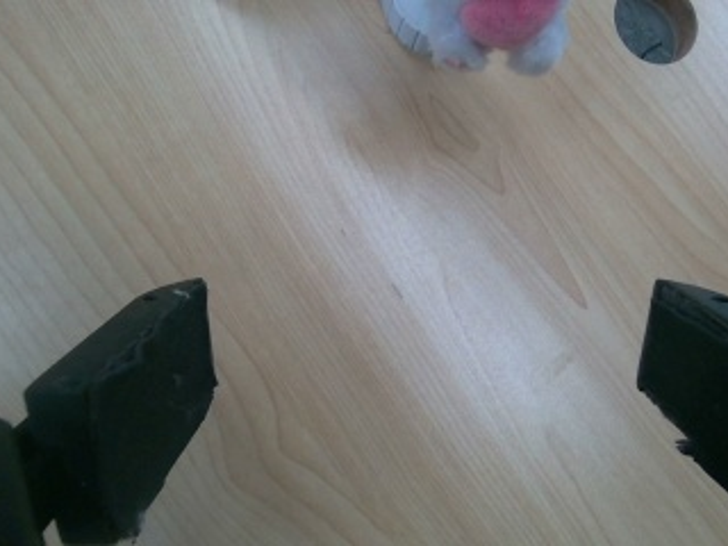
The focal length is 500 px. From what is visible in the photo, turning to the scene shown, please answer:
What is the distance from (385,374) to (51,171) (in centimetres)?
17.9

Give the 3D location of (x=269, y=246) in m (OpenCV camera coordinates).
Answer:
(-0.044, -0.012, 0.235)

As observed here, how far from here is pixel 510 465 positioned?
237 millimetres

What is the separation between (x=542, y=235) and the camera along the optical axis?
0.815 ft

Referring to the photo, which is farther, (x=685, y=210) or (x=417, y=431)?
(x=685, y=210)

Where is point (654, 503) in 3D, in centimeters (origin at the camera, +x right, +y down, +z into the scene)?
(14.6, 11.7, 24.3)

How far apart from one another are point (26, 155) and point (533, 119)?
244 mm

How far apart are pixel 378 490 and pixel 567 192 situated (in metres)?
0.175

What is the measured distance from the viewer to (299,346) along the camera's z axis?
23.2 cm

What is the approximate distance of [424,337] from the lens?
9.37 inches

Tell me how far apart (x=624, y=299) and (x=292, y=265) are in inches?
6.67

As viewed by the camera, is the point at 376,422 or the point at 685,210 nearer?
the point at 376,422

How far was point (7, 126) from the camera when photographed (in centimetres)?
22.8

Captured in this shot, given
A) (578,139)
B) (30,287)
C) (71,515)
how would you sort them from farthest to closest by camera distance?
(578,139) → (30,287) → (71,515)

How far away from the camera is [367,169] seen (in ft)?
0.796

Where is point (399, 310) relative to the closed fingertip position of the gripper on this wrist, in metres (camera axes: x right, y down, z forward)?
(0.004, 0.012, 0.126)

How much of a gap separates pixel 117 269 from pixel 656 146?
27.8 cm

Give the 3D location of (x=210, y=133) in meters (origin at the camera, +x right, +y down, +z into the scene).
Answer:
(-0.072, -0.066, 0.237)

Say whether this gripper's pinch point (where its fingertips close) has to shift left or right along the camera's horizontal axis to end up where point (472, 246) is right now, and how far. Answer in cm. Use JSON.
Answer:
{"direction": "right", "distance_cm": 4.1}

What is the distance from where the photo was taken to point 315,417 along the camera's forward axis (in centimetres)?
23.0

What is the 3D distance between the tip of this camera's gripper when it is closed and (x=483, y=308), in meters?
0.138

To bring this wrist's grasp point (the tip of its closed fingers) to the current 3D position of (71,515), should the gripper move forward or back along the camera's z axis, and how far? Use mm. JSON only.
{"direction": "back", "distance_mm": 49}

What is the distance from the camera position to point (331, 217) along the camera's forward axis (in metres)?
0.239

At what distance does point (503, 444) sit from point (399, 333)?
7.5 cm

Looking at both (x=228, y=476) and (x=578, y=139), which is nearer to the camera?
(x=228, y=476)

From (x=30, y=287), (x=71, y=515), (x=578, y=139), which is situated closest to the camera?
(x=71, y=515)

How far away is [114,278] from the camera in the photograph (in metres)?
0.227
